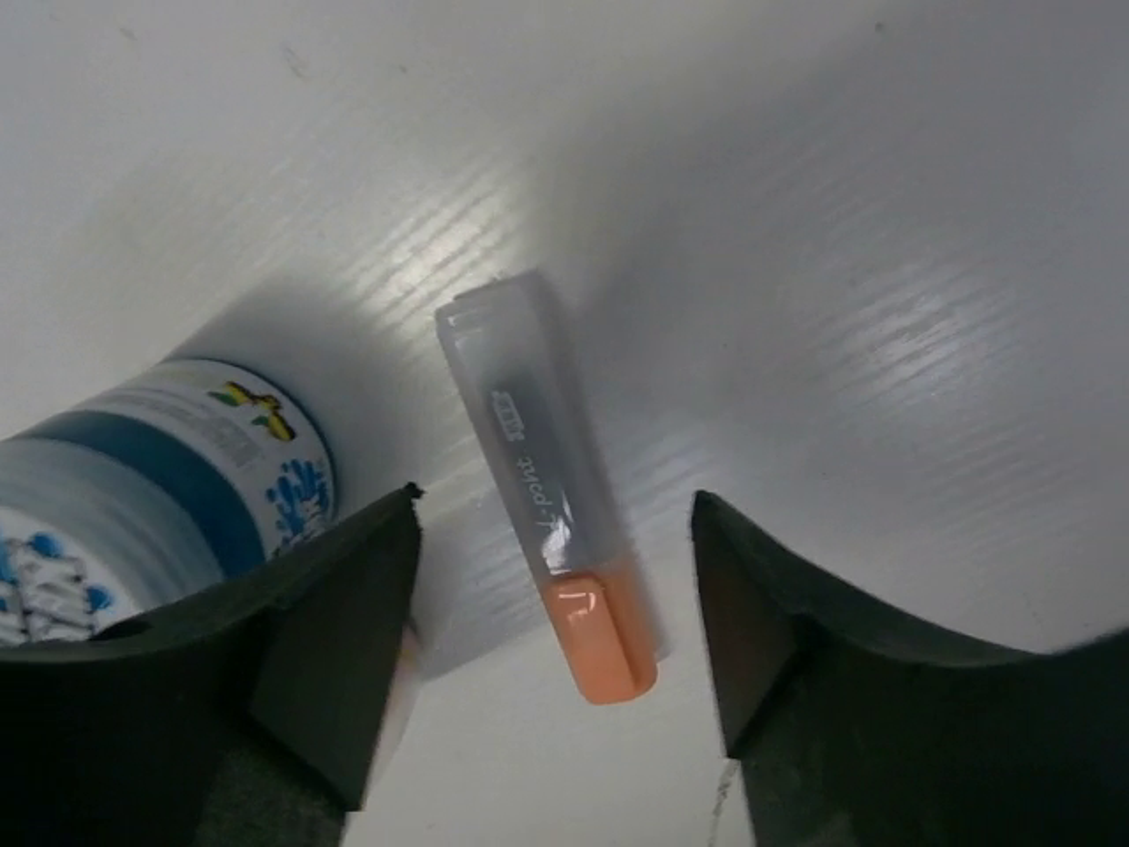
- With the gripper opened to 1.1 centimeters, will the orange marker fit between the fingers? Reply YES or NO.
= NO.
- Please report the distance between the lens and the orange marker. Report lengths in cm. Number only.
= 17.5
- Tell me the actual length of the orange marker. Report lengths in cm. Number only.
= 11.6
